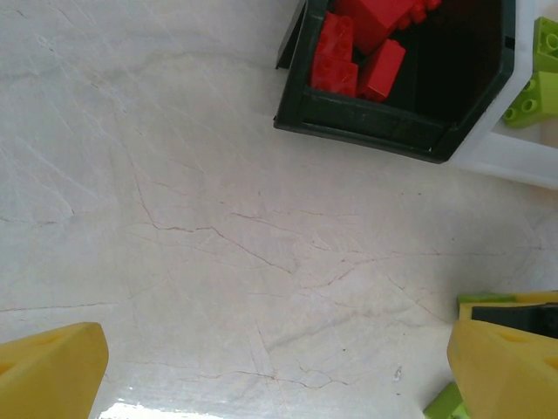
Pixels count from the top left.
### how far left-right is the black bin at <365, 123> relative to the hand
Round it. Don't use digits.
Six centimetres to the right.

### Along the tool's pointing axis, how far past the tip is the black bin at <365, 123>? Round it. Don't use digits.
Fourteen centimetres.

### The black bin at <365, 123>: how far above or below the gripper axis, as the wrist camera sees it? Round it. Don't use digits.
Three centimetres up.

